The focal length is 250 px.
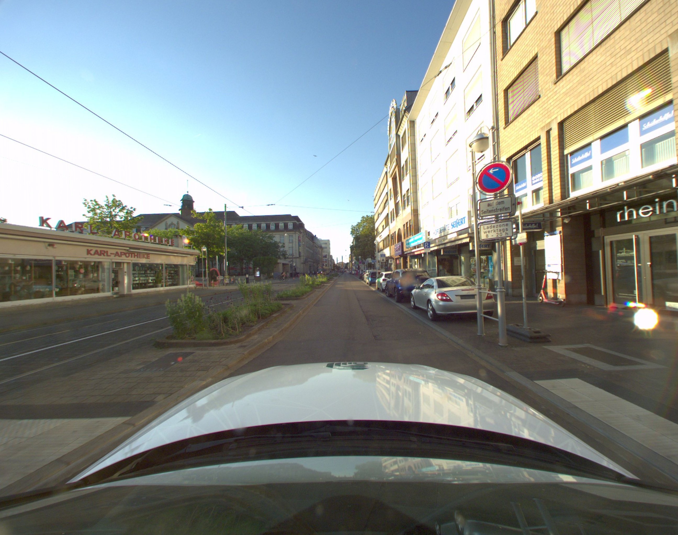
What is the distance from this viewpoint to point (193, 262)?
2646 centimetres

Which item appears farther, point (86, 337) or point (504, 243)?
point (504, 243)

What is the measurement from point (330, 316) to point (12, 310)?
50.5 ft

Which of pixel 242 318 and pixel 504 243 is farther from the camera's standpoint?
pixel 504 243

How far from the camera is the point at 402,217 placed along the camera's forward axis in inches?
1169

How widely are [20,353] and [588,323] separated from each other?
1283 cm

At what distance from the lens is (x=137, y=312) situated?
440 inches

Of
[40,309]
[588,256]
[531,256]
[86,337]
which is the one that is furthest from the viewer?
[40,309]

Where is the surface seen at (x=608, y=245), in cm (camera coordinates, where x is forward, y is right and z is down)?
(874, 914, -71)

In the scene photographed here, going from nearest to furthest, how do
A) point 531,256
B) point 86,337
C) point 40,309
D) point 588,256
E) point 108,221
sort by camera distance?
point 86,337 < point 588,256 < point 531,256 < point 40,309 < point 108,221

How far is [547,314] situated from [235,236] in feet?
227

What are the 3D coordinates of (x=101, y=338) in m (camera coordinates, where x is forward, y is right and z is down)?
(6.51, -6.23, 1.83)

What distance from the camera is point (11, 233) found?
11.7m

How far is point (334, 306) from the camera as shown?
1150 cm

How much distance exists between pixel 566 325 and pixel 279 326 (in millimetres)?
7191

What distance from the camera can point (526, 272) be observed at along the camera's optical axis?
11.5 metres

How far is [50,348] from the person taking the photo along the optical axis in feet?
18.6

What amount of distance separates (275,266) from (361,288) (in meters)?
45.6

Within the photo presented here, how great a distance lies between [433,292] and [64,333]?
10848 mm

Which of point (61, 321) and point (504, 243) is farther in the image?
point (504, 243)

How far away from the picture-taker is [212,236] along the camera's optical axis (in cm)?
3142

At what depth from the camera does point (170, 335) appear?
18.5ft

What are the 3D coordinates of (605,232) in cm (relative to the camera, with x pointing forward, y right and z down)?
(809, 835, -105)
